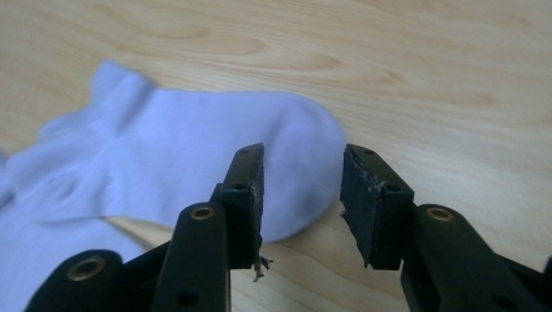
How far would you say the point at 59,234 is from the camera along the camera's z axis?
153mm

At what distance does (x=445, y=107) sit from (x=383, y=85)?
35 mm

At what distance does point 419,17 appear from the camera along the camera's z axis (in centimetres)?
17.5

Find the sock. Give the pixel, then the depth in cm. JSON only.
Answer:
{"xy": [195, 161], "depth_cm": 16.1}

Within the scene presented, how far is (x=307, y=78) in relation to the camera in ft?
0.559

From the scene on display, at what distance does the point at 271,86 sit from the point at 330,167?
0.061m

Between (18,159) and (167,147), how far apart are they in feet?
0.308

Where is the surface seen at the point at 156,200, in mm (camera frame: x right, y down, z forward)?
(-65, 25, 156)

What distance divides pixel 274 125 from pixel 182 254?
11.3 centimetres

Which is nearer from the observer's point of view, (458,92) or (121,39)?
(458,92)

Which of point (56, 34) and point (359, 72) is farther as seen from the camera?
point (56, 34)

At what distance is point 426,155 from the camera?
0.146 metres

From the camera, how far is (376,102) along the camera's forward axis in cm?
16.0

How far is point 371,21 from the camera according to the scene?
0.179 meters

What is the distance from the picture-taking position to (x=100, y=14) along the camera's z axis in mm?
213

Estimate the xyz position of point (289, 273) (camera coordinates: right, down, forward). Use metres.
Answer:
(0.007, 0.056, 0.135)

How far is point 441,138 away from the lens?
14.8 centimetres

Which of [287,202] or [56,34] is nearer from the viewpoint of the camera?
[287,202]
